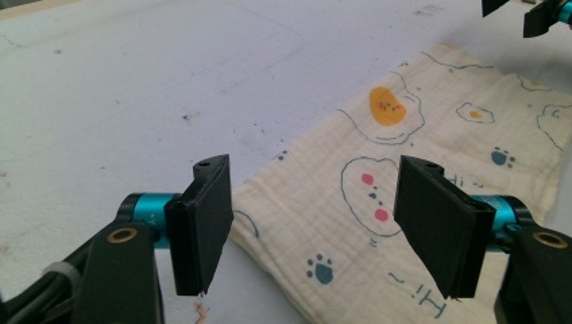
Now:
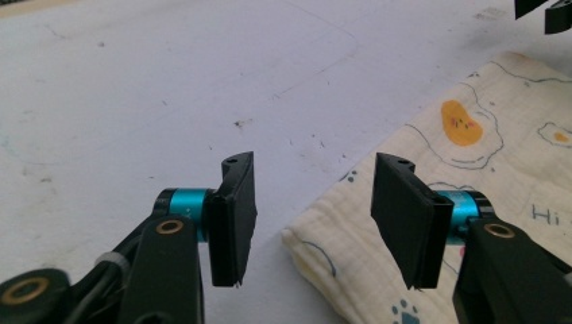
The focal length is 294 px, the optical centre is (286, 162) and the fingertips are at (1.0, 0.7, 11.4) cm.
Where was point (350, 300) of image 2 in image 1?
[271, 256]
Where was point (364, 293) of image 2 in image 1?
[283, 249]
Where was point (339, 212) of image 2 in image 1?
[268, 186]
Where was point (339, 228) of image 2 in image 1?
[266, 199]
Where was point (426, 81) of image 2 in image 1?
[364, 72]
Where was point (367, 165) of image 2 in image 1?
[298, 146]
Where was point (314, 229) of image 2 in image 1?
[243, 199]
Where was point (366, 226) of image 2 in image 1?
[291, 196]
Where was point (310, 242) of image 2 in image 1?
[238, 210]
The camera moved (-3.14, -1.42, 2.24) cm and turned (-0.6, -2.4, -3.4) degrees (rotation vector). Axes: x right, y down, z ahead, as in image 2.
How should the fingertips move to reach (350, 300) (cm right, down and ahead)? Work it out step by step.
In image 1: (271, 256)
Lens distortion: small
Corrected for the turn = (271, 256) rotated by (0.6, 2.4, 3.4) degrees = (278, 252)
Parallax in x = 278 − 350 = -72 px
Pixels from centre = 278 − 286 = -8 px
Depth = (focal length × move right − pixels from centre × move ahead) ÷ parallax = (294 × (-3.14) − (-8) × 2.24) ÷ (-72) = (-923.16 − (-17.92)) ÷ (-72) = -905.24 ÷ (-72) = 12.6 cm
Right of the camera = (x − centre x) × depth ÷ focal length = (350 − 286) × 12.6 ÷ 294 = 2.7 cm
Down from the camera = (y − centre y) × depth ÷ focal length = (300 − 162) × 12.6 ÷ 294 = 5.9 cm
From the fingertips = (right, down, depth) − fingertips = (2.7, 5.9, 12.6) − (1.0, 0.7, 11.4) = (1.7, 5.2, 1.2) cm
Between the fingers? no
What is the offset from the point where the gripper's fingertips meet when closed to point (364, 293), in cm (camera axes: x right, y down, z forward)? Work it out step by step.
In image 1: (283, 249)
Lens distortion: small
Corrected for the turn = (283, 249) rotated by (0.6, 2.4, 3.4) degrees = (290, 246)
Parallax in x = 290 − 364 = -74 px
Pixels from centre = 290 − 286 = 4 px
Depth = (focal length × move right − pixels from centre × move ahead) ÷ parallax = (294 × (-3.14) − 4 × 2.24) ÷ (-74) = (-923.16 − 8.96) ÷ (-74) = -932.12 ÷ (-74) = 12.6 cm
Right of the camera = (x − centre x) × depth ÷ focal length = (364 − 286) × 12.6 ÷ 294 = 3.3 cm
Down from the camera = (y − centre y) × depth ÷ focal length = (293 − 162) × 12.6 ÷ 294 = 5.6 cm
From the fingertips = (right, down, depth) − fingertips = (3.3, 5.6, 12.6) − (1.0, 0.7, 11.4) = (2.3, 4.9, 1.2) cm
Between the fingers? no
